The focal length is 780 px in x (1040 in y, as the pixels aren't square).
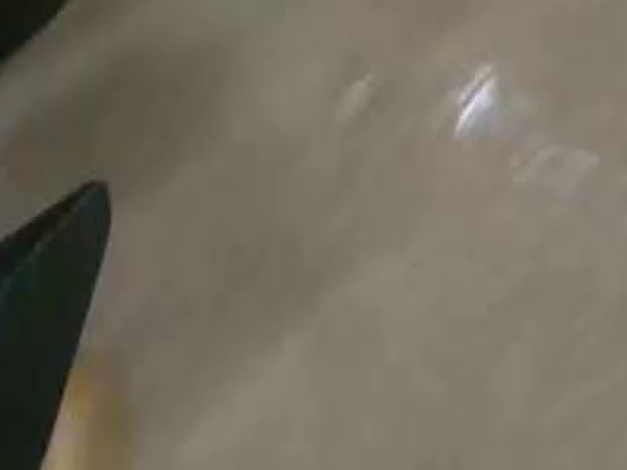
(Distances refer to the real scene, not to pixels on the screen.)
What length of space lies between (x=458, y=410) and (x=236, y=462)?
113 millimetres

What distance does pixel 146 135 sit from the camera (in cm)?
53.1

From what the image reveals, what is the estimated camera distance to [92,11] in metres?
0.608

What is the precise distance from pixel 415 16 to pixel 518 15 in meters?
0.079

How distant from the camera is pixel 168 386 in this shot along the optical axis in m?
0.427

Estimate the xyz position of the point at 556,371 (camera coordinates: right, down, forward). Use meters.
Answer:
(0.130, 0.053, 0.417)

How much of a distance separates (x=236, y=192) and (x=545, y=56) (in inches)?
9.34

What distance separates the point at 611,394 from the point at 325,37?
0.283m

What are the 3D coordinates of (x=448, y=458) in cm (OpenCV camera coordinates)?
(6.8, 8.1, 39.6)

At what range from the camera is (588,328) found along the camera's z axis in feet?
1.411

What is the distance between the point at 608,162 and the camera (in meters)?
0.496

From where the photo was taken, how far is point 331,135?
52.1 centimetres

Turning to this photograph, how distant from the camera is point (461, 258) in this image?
18.11 inches

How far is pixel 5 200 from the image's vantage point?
50.7 centimetres

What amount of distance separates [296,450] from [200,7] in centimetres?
30.6

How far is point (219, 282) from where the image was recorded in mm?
462

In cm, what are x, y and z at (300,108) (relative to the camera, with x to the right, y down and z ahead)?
(-0.8, -6.7, 53.8)

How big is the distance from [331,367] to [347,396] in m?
0.016
